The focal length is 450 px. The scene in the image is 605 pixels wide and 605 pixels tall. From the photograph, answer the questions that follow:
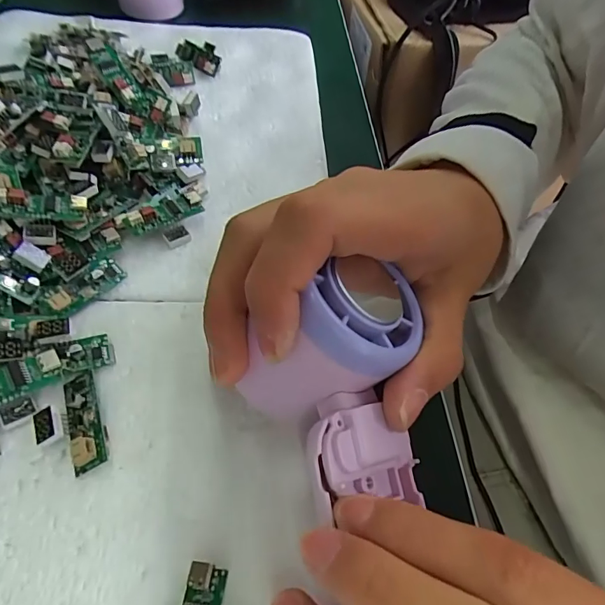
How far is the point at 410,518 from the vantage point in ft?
0.39

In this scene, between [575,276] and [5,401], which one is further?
[575,276]

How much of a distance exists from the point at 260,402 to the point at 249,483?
3.1cm

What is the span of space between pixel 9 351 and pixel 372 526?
0.477 ft

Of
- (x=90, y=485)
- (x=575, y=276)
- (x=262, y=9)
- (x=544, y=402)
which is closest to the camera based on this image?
(x=90, y=485)

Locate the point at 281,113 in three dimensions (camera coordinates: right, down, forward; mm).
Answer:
(-14, -128, 303)

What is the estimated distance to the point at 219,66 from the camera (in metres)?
0.32

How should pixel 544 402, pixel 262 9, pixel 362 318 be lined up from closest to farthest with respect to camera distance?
pixel 362 318, pixel 544 402, pixel 262 9

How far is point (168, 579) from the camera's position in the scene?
5.82 inches

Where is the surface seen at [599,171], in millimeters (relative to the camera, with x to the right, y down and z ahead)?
(142, -62, 214)

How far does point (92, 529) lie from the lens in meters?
0.15

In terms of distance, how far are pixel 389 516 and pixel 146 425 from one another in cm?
10.3

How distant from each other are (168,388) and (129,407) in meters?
0.02

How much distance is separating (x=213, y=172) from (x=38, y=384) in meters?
0.15

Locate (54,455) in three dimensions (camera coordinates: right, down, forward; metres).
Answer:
(-0.092, 0.057, 0.167)

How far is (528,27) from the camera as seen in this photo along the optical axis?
1.017ft

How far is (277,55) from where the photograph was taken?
1.122 ft

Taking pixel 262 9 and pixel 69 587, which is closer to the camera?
pixel 69 587

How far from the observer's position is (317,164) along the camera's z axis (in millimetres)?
279

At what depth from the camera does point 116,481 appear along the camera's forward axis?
0.539 feet

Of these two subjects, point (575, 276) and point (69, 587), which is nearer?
point (69, 587)

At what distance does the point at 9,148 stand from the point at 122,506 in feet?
0.57

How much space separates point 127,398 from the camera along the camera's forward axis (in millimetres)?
182
